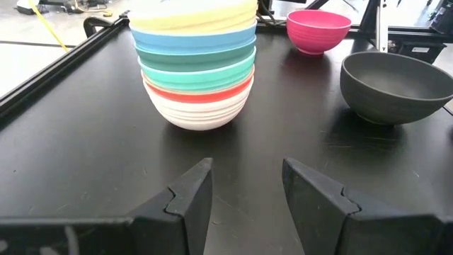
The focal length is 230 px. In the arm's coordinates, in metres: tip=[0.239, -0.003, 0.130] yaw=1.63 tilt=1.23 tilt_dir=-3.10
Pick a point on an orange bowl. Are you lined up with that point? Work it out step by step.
Orange bowl: pixel (175, 95)
Where the gripper would land if lowered straight down: below the picture
Offset right in the picture ~ -0.068 m
Offset up in the picture ~ 0.148 m
Picture right, in the arm's axes = (cos(yaw), sin(yaw)) = (cos(1.63), sin(1.63)) = (-0.059, 0.998)
Picture up, in the arm's axes = (-sin(yaw), cos(yaw)) = (-0.998, -0.059)
Move = offset right * picture right + offset up * picture up = -0.068 * (-0.059, 0.998) + 0.148 * (-0.998, -0.059) = (-0.144, -0.077) m
Target = tip + move = (0.239, -0.003) + (-0.144, -0.077) = (0.095, -0.080) m
Length of the move = sqrt((-0.144)**2 + (-0.077)**2) = 0.163 m
Lined up (within 0.02 m)? 0.163 >= 0.02, so no
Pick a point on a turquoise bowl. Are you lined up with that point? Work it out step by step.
Turquoise bowl: pixel (213, 80)
Where the gripper would land if lowered straight down: below the picture
Offset right in the picture ~ -0.026 m
Offset up in the picture ~ 0.151 m
Picture right, in the arm's axes = (cos(yaw), sin(yaw)) = (cos(1.63), sin(1.63)) = (-0.059, 0.998)
Picture up, in the arm's axes = (-sin(yaw), cos(yaw)) = (-0.998, -0.059)
Move = offset right * picture right + offset up * picture up = -0.026 * (-0.059, 0.998) + 0.151 * (-0.998, -0.059) = (-0.149, -0.035) m
Target = tip + move = (0.239, -0.003) + (-0.149, -0.035) = (0.090, -0.038) m
Length of the move = sqrt((-0.149)**2 + (-0.035)**2) = 0.153 m
Lined up (within 0.02 m)? 0.153 >= 0.02, so no
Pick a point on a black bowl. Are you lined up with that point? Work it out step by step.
Black bowl: pixel (397, 88)
Where the gripper would land if lowered straight down: below the picture
Offset right in the picture ~ 0.277 m
Offset up in the picture ~ 0.267 m
Picture right, in the arm's axes = (cos(yaw), sin(yaw)) = (cos(1.63), sin(1.63)) = (-0.059, 0.998)
Picture up, in the arm's axes = (-sin(yaw), cos(yaw)) = (-0.998, -0.059)
Move = offset right * picture right + offset up * picture up = 0.277 * (-0.059, 0.998) + 0.267 * (-0.998, -0.059) = (-0.283, 0.261) m
Target = tip + move = (0.239, -0.003) + (-0.283, 0.261) = (-0.044, 0.258) m
Length of the move = sqrt((-0.283)**2 + 0.261**2) = 0.385 m
Lined up (within 0.02 m)? 0.385 >= 0.02, so no
